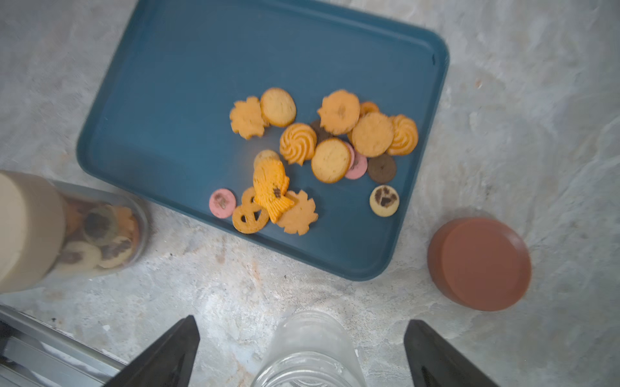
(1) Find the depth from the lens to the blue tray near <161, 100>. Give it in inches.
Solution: ~10.5 in
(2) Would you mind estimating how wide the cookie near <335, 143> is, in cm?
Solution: ~3.8 cm
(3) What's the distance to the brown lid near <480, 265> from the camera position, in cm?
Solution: ~20.3 cm
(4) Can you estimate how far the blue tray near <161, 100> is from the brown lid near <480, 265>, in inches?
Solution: ~15.2 in
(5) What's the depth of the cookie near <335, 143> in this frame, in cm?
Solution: ~21.9 cm
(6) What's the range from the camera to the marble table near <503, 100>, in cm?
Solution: ~23.6 cm
